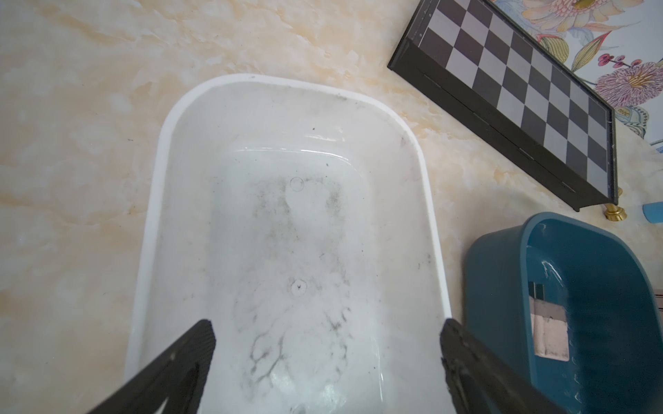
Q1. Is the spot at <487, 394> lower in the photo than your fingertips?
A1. yes

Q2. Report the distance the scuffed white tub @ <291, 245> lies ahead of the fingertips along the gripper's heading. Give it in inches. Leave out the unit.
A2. 3.5

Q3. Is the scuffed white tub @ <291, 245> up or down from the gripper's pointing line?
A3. down

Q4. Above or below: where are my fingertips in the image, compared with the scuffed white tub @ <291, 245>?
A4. below

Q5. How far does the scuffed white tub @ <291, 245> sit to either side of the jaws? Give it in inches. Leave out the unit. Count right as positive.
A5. -1.2

